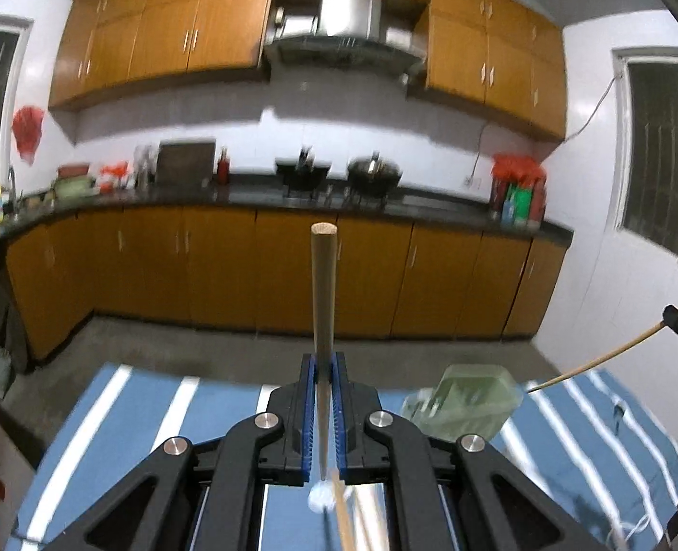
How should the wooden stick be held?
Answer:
Grip it firmly between both jaws and keep it steady so it doesn't slip or tilt.
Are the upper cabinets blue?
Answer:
No, the upper cabinets are brown.
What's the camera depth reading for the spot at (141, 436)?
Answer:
about 29 cm
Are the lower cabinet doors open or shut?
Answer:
Shut
